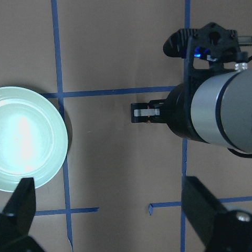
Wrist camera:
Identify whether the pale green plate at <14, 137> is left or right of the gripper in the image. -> It's left for the pale green plate at <14, 137>.
